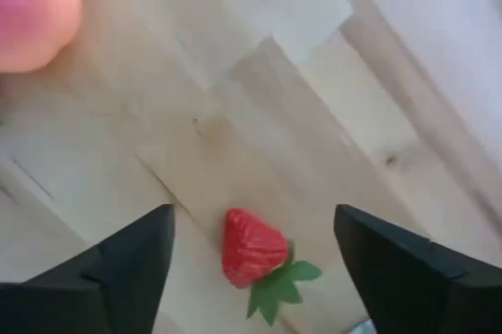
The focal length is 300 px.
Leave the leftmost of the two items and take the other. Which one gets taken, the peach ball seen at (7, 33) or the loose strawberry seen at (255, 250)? the loose strawberry
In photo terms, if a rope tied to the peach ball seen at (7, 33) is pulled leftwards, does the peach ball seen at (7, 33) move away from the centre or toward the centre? away from the centre
